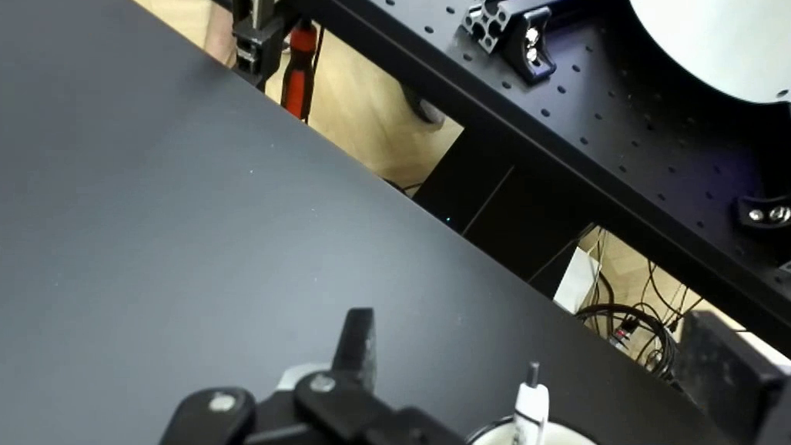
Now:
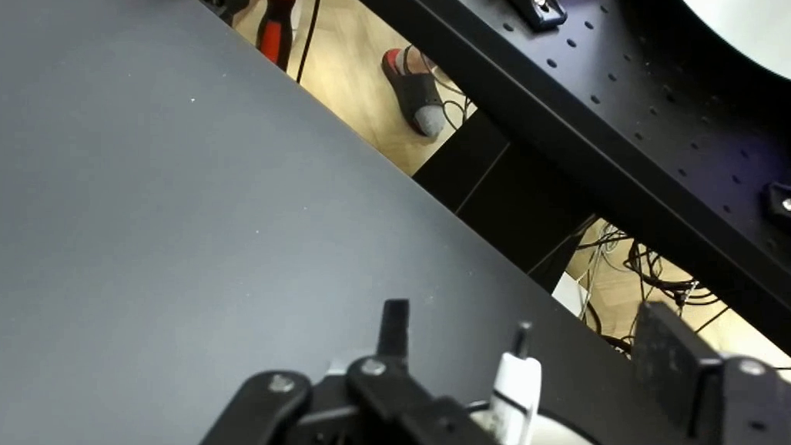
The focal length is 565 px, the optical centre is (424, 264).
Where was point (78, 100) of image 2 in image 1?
[164, 185]
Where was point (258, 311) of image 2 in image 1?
[325, 345]
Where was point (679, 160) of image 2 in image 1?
[658, 185]
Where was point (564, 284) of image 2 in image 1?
[576, 258]
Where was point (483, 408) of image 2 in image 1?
[508, 421]
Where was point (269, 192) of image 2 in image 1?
[320, 244]
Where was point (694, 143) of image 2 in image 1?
[671, 167]
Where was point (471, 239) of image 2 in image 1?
[487, 265]
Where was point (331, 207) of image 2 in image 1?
[371, 251]
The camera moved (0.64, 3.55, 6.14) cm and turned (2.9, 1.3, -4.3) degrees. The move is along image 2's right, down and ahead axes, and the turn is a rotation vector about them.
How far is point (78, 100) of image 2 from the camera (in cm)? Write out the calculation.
Same point in image 1: (164, 185)
Lens distortion: small
Corrected for the turn = (164, 185) rotated by (-2.9, -1.3, 4.3) degrees = (156, 193)
Parallax in y = 193 − 100 = 93 px
Pixels from centre = 193 − 264 = -71 px
Depth = (focal length × move down − pixels from centre × move ahead) / parallax = (565 × 3.55 − (-71) × 6.14) / 93 = (2005.75 − (-435.94)) / 93 = 2441.69 / 93 = 26.3 cm
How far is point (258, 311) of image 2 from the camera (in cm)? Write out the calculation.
Same point in image 1: (325, 345)
Lens distortion: small
Corrected for the turn = (325, 345) rotated by (-2.9, -1.3, 4.3) degrees = (304, 367)
Parallax in y = 367 − 311 = 56 px
Pixels from centre = 367 − 264 = 103 px
Depth = (focal length × move down − pixels from centre × move ahead) / parallax = (565 × 3.55 − 103 × 6.14) / 56 = (2005.75 − 632.42) / 56 = 1373.33 / 56 = 24.5 cm
